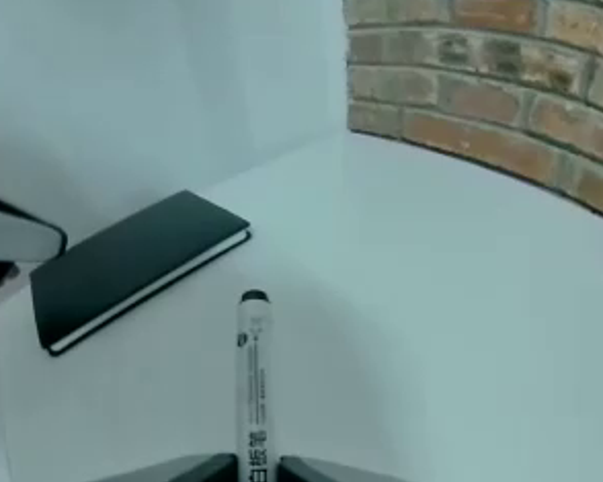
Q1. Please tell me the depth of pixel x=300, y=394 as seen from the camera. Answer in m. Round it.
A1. 0.17 meters

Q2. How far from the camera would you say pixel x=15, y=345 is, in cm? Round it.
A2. 21 centimeters

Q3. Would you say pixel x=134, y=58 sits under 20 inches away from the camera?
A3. yes

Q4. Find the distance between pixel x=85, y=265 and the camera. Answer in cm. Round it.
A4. 27 centimeters

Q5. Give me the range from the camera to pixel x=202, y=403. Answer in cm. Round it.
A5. 17 centimeters

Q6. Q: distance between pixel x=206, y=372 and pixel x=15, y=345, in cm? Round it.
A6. 20 centimeters

